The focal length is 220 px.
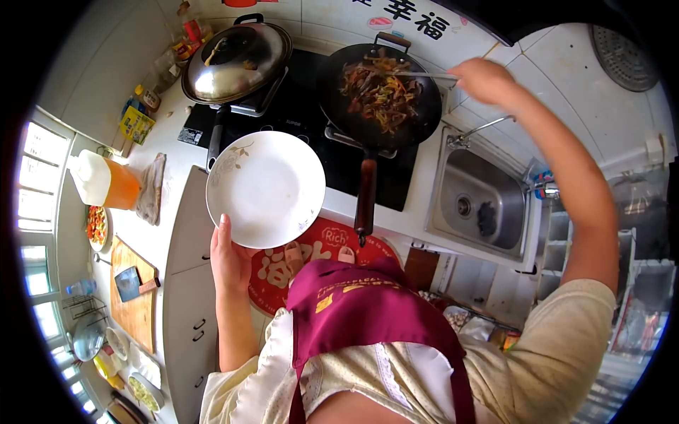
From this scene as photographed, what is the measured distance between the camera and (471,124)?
62.9cm

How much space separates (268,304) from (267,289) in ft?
0.314

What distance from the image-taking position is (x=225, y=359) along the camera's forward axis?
0.897 ft

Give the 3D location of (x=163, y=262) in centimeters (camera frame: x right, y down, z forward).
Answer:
(-58.6, 16.3, 46.8)

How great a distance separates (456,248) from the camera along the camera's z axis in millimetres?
651

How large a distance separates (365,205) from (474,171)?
64.8 centimetres

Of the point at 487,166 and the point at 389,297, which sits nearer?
the point at 389,297

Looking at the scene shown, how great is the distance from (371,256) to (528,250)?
3.082 ft

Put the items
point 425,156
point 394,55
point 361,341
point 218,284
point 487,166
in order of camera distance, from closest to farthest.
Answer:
point 361,341 < point 218,284 < point 394,55 < point 425,156 < point 487,166

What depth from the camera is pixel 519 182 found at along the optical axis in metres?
0.709

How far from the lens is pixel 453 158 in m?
0.806

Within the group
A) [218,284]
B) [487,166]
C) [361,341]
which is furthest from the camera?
[487,166]

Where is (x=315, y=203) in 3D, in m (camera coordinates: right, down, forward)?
(-0.060, -0.010, 0.346)

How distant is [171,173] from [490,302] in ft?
5.060

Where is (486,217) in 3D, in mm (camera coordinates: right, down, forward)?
(581, 32, 818)

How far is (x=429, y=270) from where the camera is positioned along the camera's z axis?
1.426 m

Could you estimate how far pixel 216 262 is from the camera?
27.1 centimetres

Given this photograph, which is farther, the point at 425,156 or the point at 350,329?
the point at 425,156

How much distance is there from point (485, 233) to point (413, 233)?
476 millimetres

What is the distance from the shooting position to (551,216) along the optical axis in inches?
25.58

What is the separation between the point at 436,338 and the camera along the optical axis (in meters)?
0.207

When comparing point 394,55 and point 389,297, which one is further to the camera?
point 394,55

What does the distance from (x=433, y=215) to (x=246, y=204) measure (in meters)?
0.510
